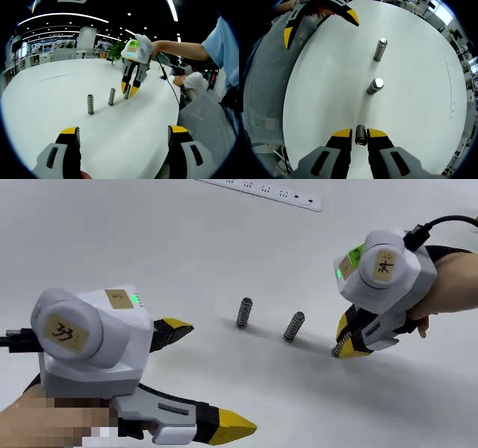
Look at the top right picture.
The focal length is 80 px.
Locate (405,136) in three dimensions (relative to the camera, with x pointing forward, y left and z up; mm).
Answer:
(133, -101, -99)

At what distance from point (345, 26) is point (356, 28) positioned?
0.040 meters

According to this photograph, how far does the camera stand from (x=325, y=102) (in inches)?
5.69

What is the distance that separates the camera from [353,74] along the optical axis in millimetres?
154

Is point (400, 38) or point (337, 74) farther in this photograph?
point (400, 38)

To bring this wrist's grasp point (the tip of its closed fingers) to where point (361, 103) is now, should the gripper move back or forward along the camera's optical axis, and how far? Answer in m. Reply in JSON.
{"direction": "forward", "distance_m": 0.020}

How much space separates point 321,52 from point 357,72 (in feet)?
0.366

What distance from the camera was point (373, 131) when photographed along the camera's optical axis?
0.314 feet

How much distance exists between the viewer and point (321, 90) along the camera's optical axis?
14.8 cm

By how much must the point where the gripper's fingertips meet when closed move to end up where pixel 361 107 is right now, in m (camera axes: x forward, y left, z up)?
(0.019, 0.002, 0.034)

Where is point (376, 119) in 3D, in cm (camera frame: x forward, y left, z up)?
(14.0, -3.1, -5.3)

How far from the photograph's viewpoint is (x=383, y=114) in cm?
14.2

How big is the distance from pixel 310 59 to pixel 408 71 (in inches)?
9.65

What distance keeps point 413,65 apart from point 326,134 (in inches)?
10.29

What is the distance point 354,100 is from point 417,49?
252 millimetres

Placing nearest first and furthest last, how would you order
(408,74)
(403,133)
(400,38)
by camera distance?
(403,133)
(408,74)
(400,38)

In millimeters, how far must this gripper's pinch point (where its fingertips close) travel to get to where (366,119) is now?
20

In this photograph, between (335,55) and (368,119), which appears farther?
(335,55)

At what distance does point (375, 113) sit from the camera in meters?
0.142

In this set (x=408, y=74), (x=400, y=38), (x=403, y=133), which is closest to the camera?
(x=403, y=133)

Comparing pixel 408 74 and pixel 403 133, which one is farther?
pixel 408 74

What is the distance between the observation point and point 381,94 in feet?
0.487

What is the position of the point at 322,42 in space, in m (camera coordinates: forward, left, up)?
(0.170, 0.105, 0.139)

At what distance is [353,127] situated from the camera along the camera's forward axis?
0.137 m

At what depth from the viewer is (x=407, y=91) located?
0.493ft

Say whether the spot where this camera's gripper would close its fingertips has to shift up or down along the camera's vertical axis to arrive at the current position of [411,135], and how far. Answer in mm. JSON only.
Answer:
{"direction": "down", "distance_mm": 38}
